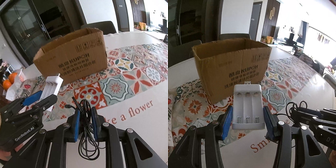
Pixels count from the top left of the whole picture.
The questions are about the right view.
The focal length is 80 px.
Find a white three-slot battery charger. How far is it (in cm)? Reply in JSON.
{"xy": [248, 105], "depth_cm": 12.2}
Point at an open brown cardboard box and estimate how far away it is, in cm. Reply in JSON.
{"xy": [233, 64], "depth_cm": 18.2}
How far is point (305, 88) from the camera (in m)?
0.352
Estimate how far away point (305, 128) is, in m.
0.061
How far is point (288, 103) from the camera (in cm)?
27.1
